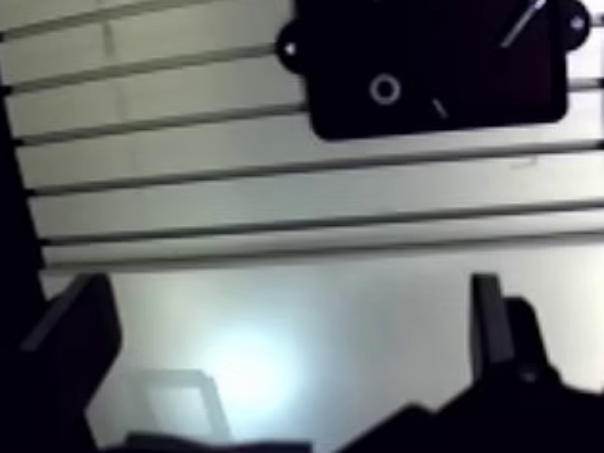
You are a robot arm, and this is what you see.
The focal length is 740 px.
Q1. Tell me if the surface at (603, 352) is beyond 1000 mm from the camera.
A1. no

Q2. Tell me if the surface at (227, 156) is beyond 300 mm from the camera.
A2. yes

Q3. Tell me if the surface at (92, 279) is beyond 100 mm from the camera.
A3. yes

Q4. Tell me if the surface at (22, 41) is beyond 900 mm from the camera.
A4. no

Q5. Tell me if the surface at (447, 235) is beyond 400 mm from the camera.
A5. yes

